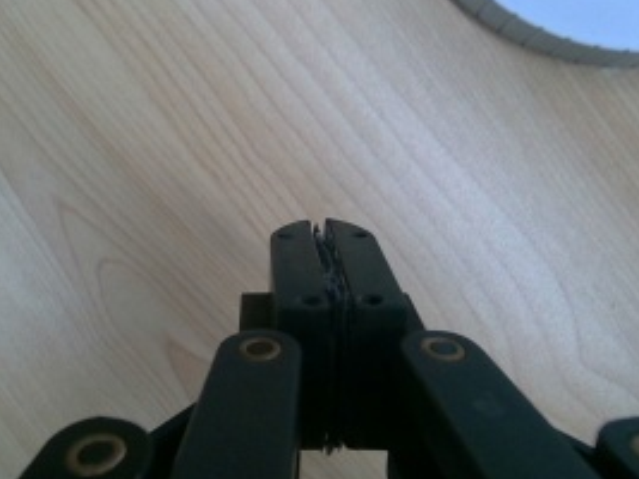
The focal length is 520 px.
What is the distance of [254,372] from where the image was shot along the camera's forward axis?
0.221 ft

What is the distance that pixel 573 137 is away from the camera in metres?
0.20

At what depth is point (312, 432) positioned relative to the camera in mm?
83

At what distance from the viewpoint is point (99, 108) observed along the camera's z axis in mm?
202

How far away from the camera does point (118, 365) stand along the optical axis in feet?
0.67

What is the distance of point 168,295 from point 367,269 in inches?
5.16

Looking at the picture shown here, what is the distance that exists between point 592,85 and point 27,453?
267 millimetres

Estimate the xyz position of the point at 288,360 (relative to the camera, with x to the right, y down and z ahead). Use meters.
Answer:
(-0.004, 0.016, 0.070)

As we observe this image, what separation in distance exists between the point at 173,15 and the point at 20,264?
0.389ft

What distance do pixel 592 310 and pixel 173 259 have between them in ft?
0.53

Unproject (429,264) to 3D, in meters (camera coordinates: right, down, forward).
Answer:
(0.042, 0.010, 0.204)

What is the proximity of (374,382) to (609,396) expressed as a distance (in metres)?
0.16

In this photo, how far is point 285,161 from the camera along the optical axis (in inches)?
7.98

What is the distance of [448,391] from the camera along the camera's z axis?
0.06 m

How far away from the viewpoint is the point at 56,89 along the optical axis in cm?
20.1

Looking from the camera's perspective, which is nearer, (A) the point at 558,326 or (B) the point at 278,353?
(B) the point at 278,353

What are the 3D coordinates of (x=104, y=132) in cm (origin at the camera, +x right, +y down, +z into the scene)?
(-8.7, -4.3, 20.2)

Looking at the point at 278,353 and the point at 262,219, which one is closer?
the point at 278,353

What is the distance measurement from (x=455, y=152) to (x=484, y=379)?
14.9 centimetres

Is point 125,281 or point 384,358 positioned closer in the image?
point 384,358

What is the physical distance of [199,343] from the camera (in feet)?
0.67
